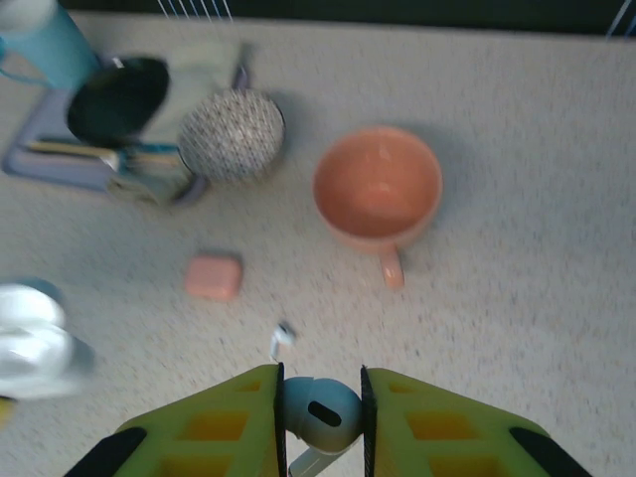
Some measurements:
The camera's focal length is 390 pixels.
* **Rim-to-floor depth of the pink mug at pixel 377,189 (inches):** 2.8 in
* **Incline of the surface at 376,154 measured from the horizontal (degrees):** 77 degrees
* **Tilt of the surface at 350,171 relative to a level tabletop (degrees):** 73 degrees
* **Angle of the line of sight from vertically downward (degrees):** 25 degrees
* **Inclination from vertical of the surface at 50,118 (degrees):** 89 degrees
